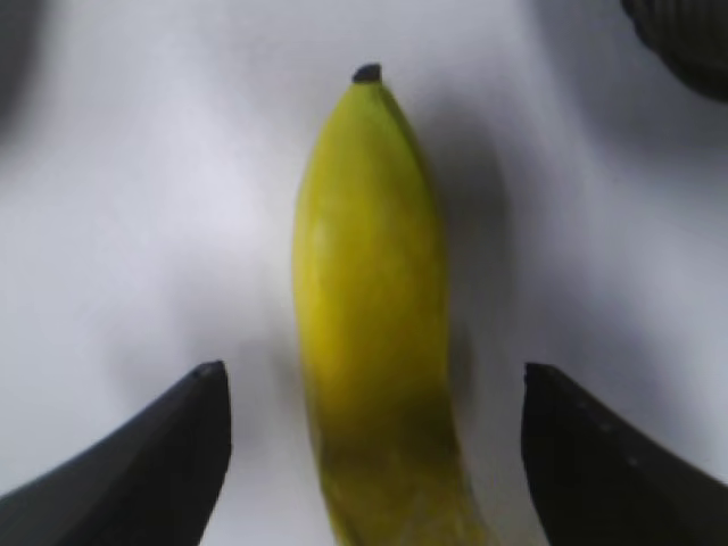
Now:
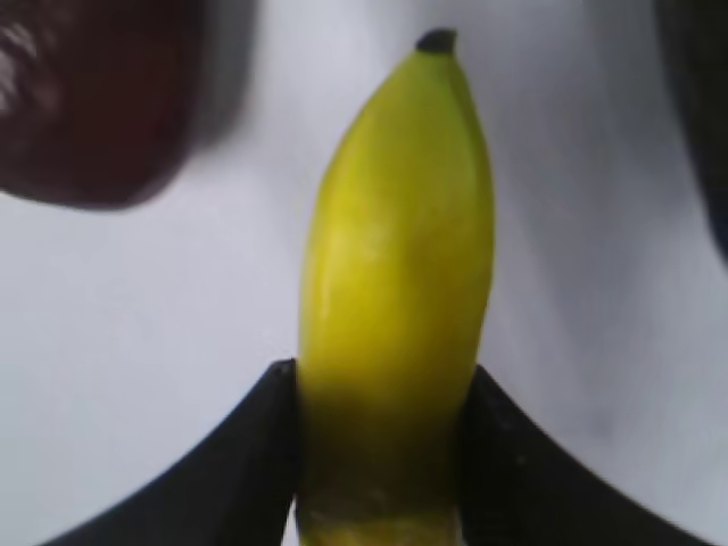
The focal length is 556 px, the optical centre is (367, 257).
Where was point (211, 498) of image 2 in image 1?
on the gripper
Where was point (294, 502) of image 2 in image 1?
on the gripper
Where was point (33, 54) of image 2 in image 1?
out of view
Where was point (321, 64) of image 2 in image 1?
[104, 22]
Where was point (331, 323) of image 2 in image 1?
moved
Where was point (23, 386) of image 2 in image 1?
out of view
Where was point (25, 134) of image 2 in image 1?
out of view
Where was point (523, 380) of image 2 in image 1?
hidden
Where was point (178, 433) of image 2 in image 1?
out of view
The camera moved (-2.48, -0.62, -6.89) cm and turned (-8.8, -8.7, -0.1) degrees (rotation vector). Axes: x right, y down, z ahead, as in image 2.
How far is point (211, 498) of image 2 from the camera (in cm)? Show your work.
Same point in image 1: it moves with the camera, so can't triangulate
Estimated depth ≈ 7.1 cm
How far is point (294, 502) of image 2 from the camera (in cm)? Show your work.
Same point in image 1: it moves with the camera, so can't triangulate
Estimated depth ≈ 10.9 cm
